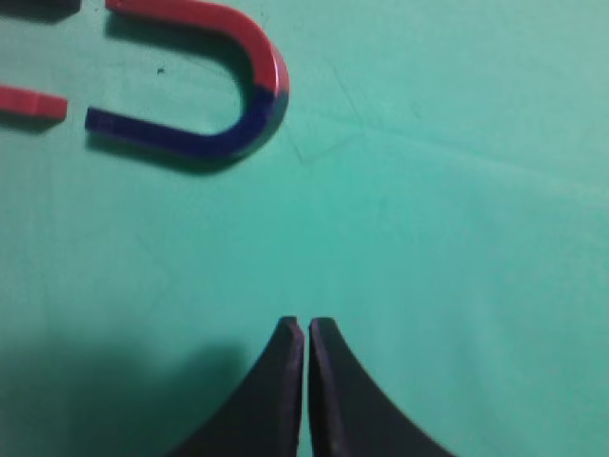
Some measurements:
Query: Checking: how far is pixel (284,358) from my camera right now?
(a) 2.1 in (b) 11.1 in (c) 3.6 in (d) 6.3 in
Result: (c) 3.6 in
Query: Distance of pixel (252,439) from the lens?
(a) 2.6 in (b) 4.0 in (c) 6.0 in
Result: (a) 2.6 in
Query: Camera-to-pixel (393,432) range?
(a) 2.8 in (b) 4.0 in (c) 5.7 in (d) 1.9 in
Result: (a) 2.8 in
